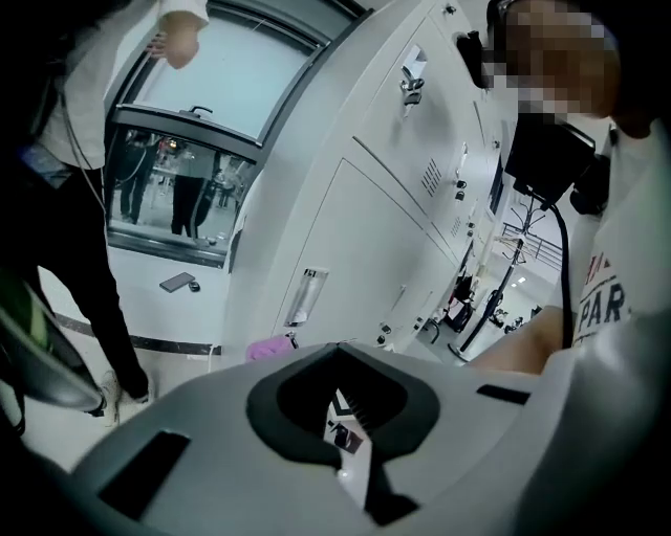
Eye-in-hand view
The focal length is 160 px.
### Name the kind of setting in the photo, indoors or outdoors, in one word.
Indoors

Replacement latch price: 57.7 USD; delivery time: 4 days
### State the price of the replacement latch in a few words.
57.7 USD

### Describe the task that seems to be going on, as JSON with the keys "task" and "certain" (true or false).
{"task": "unclear; possibly opening or using a locker", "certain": false}

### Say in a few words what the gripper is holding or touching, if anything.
Nothing clearly visible

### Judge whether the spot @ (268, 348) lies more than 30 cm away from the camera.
nope

